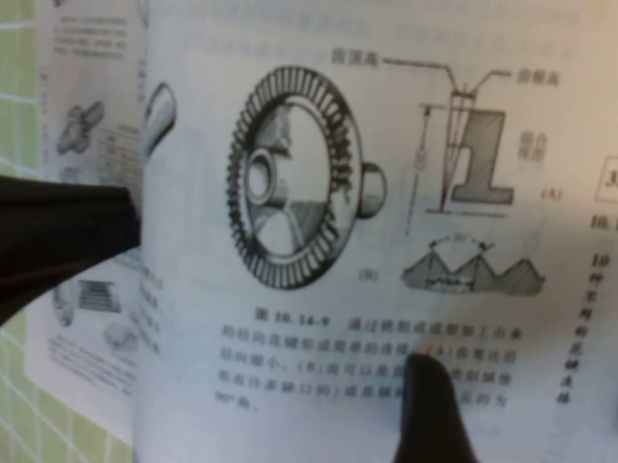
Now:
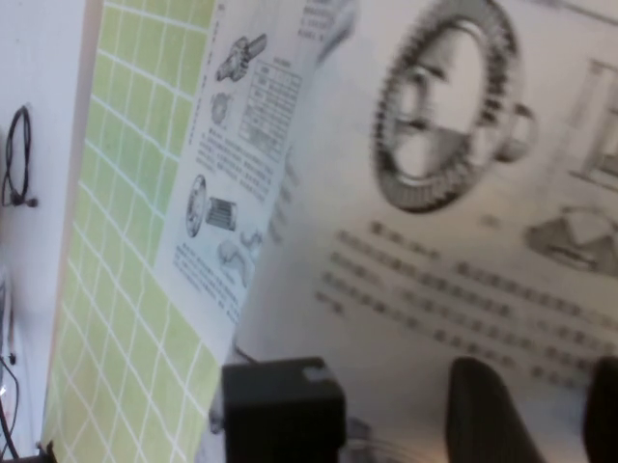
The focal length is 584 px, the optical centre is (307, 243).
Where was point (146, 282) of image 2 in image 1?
[35, 376]
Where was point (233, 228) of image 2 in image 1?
[117, 309]
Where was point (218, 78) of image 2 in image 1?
[61, 151]
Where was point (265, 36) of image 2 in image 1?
[100, 103]
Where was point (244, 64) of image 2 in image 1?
[85, 134]
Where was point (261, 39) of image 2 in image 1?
[96, 106]
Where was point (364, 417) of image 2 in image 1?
out of view
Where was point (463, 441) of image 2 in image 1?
on the gripper
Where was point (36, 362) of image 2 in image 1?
out of view
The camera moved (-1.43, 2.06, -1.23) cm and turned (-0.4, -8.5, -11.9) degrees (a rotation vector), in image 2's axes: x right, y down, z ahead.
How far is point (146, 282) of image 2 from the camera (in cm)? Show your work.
Match in image 1: (35, 376)
Lens distortion: small
Without the rotation = (35, 376) rotated by (0.4, 8.5, 11.9) degrees = (115, 317)
Shift in y = 317 - 282 = 35 px
Pixels from centre = 317 - 243 = 74 px
Depth = (focal length · move down - pixels from centre · move ahead) / shift = (584 · 2.06 - 74 · (-1.23)) / 35 = (1203.04 - (-91.02)) / 35 = 1294.06 / 35 = 37.0 cm
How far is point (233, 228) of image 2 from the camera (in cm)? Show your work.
Match in image 1: (117, 309)
Lens distortion: small
Without the rotation = (117, 309) rotated by (0.4, 8.5, 11.9) degrees = (200, 272)
Shift in y = 272 - 228 = 44 px
Pixels from centre = 272 - 243 = 29 px
Depth = (focal length · move down - pixels from centre · move ahead) / shift = (584 · 2.06 - 29 · (-1.23)) / 44 = (1203.04 - (-35.67)) / 44 = 1238.71 / 44 = 28.2 cm
